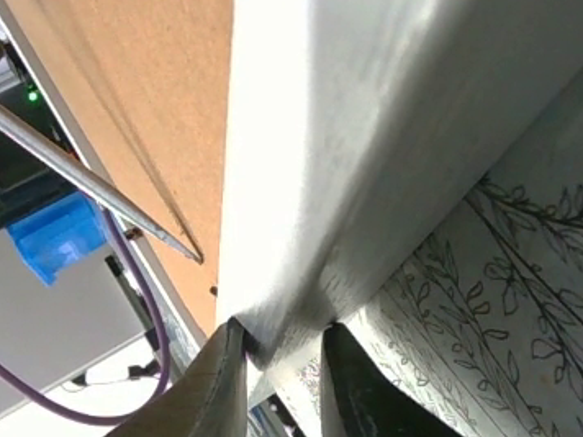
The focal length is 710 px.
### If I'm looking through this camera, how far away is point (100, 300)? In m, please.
2.329 m from the camera.

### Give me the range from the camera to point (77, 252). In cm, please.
104.3 cm from the camera.

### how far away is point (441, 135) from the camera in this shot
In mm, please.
65 mm from the camera.

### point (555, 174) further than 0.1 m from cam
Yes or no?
no

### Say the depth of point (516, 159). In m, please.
Depth: 0.078 m.

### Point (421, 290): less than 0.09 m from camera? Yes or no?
no

